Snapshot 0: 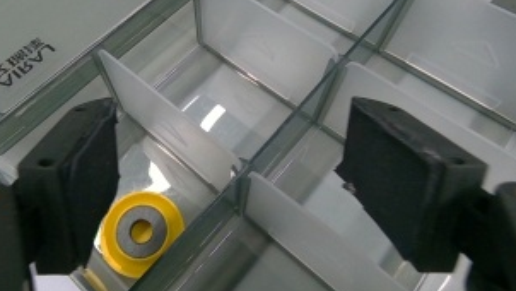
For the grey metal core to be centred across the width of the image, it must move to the right.
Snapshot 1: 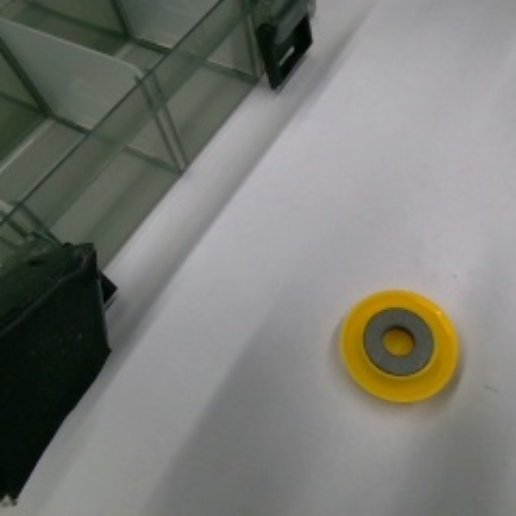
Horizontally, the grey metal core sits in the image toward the right.
